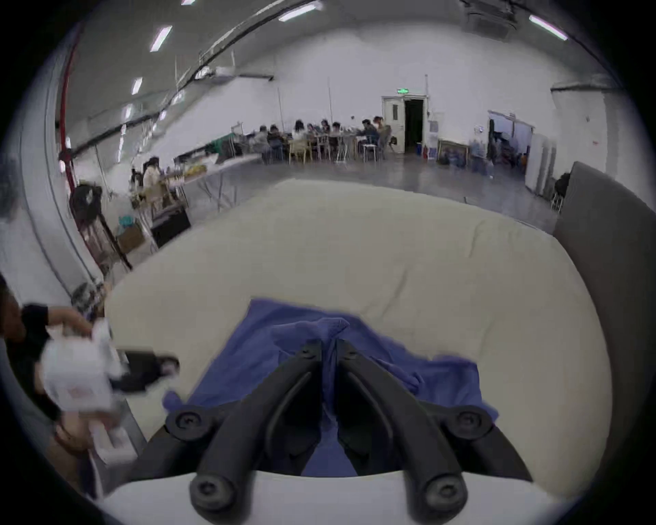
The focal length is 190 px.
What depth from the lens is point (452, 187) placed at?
10.203ft

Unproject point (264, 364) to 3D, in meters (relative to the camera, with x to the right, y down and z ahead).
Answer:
(-0.105, 0.169, 0.285)

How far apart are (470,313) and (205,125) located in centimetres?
1087.1

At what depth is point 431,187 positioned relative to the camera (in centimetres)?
306.0

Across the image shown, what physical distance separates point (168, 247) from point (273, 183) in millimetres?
3200

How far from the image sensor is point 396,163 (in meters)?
4.590

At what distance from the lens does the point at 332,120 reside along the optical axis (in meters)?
6.212

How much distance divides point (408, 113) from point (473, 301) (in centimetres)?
738.6

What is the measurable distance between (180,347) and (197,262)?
371 millimetres

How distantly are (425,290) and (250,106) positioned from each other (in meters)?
10.957

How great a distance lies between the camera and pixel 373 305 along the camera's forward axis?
17.19 inches

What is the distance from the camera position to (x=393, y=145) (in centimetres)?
569.7

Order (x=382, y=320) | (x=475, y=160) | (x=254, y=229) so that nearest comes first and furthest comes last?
1. (x=382, y=320)
2. (x=254, y=229)
3. (x=475, y=160)

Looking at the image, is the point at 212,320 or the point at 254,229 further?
the point at 254,229

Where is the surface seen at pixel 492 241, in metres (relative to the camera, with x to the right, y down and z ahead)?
(0.673, -0.089, 0.607)

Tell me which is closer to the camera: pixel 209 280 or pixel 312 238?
pixel 209 280

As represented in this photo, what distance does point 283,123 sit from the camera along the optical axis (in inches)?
279.27

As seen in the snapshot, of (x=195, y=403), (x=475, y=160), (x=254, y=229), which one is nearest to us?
(x=195, y=403)

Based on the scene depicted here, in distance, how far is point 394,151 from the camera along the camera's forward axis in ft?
19.341

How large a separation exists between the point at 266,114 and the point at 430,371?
1032.1 centimetres

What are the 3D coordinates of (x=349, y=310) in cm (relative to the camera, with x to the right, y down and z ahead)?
(4.8, 10.8, 43.1)

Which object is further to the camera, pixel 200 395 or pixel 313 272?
pixel 313 272

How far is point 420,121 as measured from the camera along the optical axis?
5016 millimetres
